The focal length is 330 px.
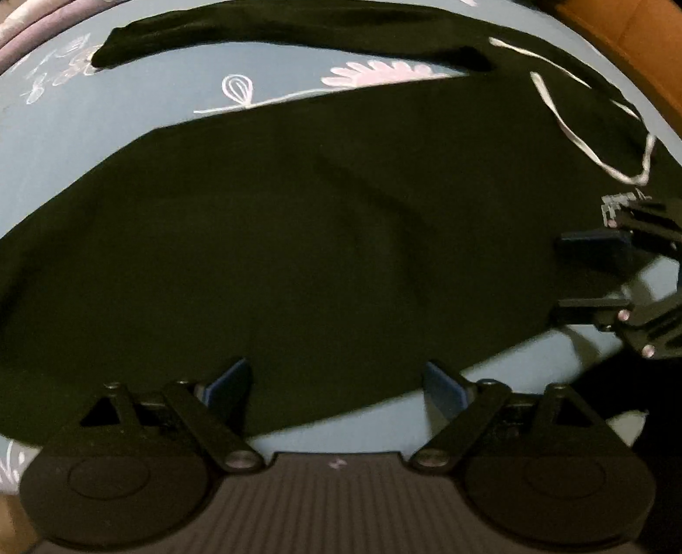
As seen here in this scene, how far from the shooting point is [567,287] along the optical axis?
0.618 feet

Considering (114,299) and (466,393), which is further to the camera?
(114,299)

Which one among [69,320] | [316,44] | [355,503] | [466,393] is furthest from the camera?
[316,44]

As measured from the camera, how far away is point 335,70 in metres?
0.275

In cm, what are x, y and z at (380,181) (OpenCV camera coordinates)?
(2.6, -6.2, 20.4)

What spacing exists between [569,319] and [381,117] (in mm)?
199

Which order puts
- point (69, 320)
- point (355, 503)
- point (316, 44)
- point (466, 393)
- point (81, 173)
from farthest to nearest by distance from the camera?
1. point (316, 44)
2. point (81, 173)
3. point (69, 320)
4. point (466, 393)
5. point (355, 503)

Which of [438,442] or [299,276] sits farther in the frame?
[299,276]

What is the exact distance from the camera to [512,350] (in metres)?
0.171

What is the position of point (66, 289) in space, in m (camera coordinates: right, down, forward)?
(-0.176, 0.006, 0.153)

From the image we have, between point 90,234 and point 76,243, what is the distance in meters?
0.014

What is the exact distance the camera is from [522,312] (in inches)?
7.04

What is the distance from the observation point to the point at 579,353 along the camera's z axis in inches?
6.79

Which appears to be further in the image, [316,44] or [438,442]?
[316,44]

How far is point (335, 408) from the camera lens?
0.487 feet

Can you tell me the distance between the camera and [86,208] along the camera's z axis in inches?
6.78

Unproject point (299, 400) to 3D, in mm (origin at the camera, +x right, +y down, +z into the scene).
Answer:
(-20, 59, 148)

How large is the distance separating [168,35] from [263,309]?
381mm

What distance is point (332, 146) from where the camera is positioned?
213 mm

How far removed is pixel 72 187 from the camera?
6.95 inches

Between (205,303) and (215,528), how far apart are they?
13.5 cm

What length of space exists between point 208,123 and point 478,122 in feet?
0.735

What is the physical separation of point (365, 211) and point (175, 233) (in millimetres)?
114
